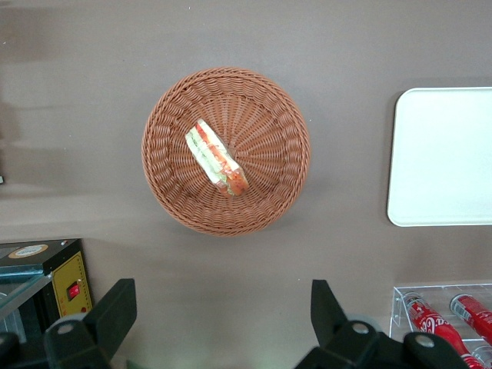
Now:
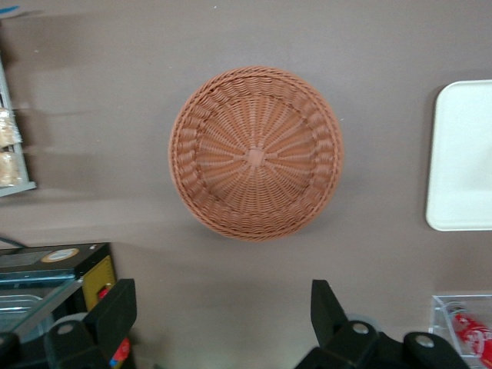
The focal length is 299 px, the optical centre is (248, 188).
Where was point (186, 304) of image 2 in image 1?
[159, 299]
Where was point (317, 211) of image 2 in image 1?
[285, 207]
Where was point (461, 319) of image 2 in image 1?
[417, 308]
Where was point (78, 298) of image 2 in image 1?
[48, 294]
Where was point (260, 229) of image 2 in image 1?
[231, 224]
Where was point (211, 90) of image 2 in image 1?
[184, 89]
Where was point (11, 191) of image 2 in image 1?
out of view
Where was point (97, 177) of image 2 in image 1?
[68, 173]
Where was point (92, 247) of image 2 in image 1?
[62, 243]
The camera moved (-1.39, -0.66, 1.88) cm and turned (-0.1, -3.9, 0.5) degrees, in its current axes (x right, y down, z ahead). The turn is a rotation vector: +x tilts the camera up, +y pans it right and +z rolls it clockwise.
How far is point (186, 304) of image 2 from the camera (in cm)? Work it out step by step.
Match in image 1: (159, 299)
Lens distortion: small
Corrected for the turn = (159, 299) rotated by (0.1, 3.9, -0.5) degrees = (182, 297)
Parallax in y = 297 - 304 = -7 px, too small to triangulate
Depth by eye ≈ 63.3 cm
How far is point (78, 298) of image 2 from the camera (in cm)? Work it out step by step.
Match in image 1: (48, 294)
Lens distortion: small
Corrected for the turn = (48, 294) rotated by (0.1, 3.9, -0.5) degrees = (77, 291)
Parallax in y = 291 - 298 = -7 px, too small to triangulate
Depth by eye ≈ 50.6 cm
